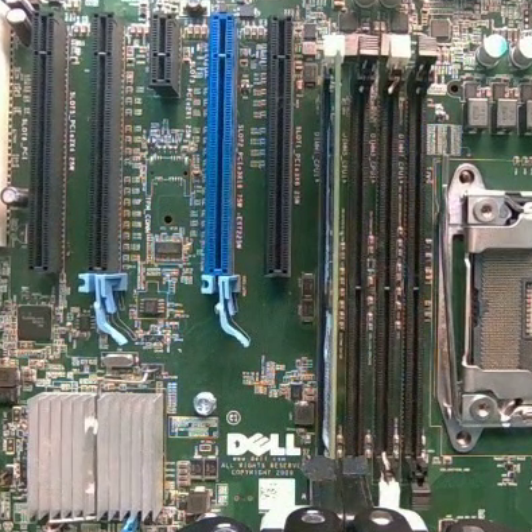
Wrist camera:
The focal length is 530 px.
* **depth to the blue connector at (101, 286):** 17.6 cm
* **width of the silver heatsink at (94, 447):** 4.5 cm
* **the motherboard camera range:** 19.1 cm
